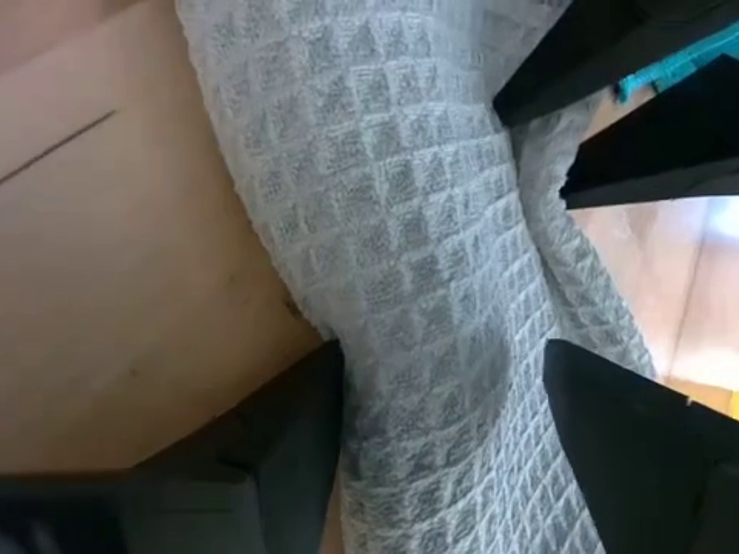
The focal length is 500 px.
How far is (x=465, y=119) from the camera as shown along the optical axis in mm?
104

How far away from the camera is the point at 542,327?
131 millimetres

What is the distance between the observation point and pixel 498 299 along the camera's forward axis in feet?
0.359

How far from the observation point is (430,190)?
0.093 meters

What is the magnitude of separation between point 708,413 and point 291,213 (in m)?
0.072

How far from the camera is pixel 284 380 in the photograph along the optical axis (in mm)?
83

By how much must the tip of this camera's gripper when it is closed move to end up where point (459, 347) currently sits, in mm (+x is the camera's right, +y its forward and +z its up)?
(-2, -10, 5)

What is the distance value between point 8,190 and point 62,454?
0.034 m

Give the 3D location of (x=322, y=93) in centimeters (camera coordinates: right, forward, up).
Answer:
(-0.8, 8.3, 3.0)

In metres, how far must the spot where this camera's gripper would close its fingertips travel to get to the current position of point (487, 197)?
0.036

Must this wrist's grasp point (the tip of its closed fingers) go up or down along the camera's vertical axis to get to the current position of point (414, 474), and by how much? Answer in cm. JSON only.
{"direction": "down", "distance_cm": 2.0}

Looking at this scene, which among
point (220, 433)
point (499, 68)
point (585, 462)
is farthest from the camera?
point (499, 68)

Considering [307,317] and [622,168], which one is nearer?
[307,317]

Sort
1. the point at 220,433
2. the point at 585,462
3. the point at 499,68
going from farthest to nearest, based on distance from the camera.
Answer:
the point at 499,68
the point at 585,462
the point at 220,433

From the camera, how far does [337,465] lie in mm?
98

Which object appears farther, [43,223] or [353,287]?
[353,287]

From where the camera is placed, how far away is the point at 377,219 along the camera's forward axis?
8.9 cm

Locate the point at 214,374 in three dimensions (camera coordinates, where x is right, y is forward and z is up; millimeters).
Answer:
(-24, 81, -15)

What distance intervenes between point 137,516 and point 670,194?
0.426ft

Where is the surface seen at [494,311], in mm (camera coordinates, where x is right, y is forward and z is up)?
(27, 107, -7)

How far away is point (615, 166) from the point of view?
12.5cm

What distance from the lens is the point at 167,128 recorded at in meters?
0.078

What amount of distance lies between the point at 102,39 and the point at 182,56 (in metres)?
0.011

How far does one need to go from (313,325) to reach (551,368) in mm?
51

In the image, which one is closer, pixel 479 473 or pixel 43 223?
pixel 43 223

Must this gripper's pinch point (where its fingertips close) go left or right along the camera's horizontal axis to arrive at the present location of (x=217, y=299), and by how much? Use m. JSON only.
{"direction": "left", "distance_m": 0.044}

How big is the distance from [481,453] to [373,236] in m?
0.052
